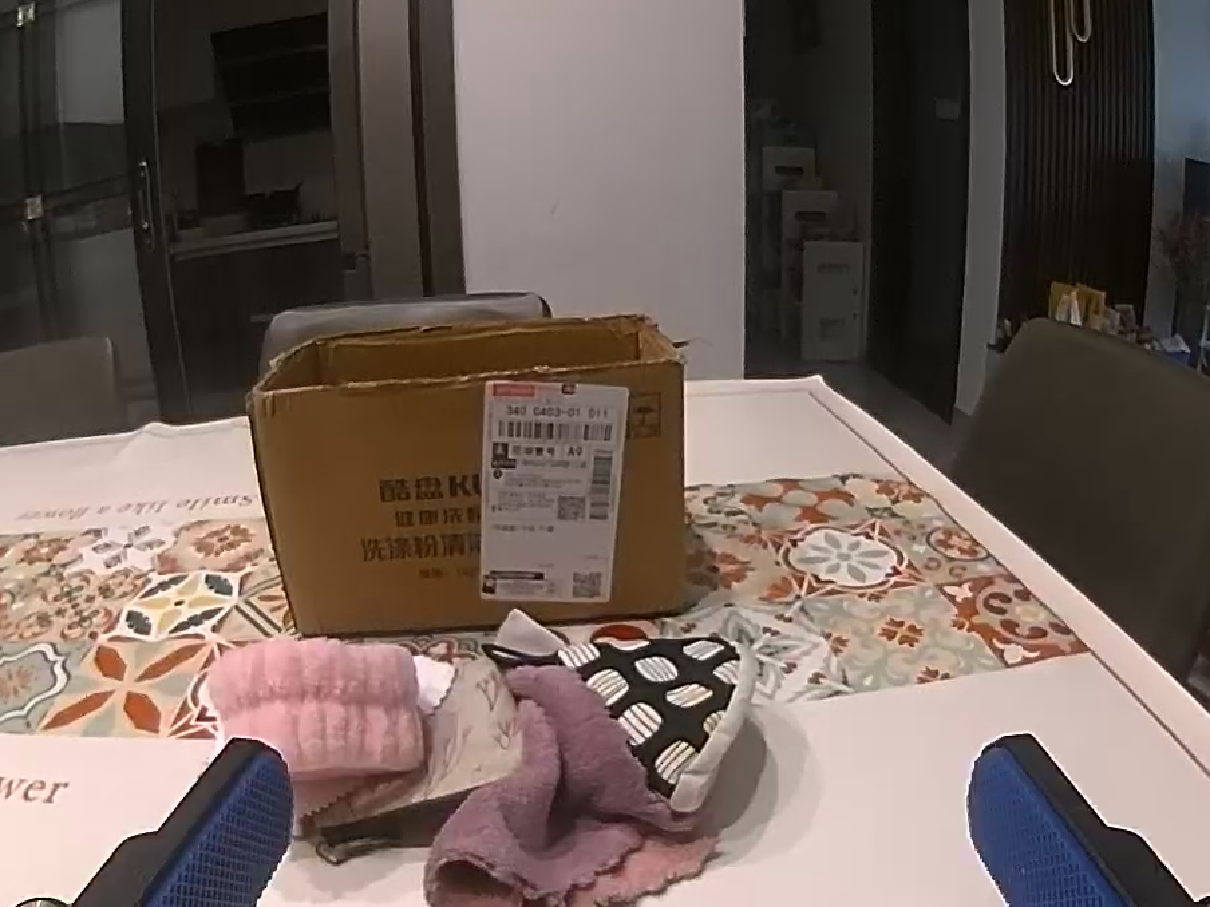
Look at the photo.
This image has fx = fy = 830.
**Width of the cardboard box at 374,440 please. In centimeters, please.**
22.9 cm.

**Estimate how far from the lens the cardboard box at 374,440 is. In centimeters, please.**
41.5 cm.

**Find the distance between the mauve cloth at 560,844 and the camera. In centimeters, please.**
30.5 cm.

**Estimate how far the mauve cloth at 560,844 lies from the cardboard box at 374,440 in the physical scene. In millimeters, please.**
226 mm.

